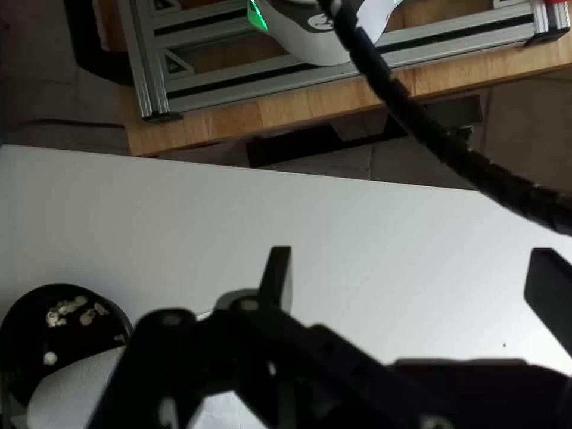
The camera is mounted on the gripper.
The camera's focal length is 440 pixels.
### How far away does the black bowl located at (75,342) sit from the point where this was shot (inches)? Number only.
24.5

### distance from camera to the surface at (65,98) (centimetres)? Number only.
141.8

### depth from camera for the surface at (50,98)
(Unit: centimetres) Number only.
142.6

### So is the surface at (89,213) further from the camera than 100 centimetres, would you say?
No.

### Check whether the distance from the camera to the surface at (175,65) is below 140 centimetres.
Yes.

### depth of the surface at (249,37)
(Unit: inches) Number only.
21.5

